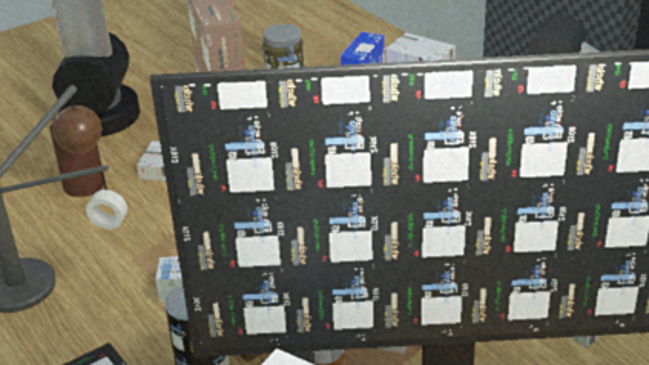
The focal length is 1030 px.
Prompt: How far does the camera sit from the monitor near (457, 218)? Give it in metres. Reply in plain English.
Response: Around 1.00 metres.

Prompt: How far from the camera would you say the ball near (77, 129) is? Give it in metres. Reply in plain English.
Response: Roughly 1.42 metres from the viewpoint.

Prompt: Camera distance of pixel (3, 149)? Give it in metres. Reply in plain English.
Response: The depth is 1.73 metres.

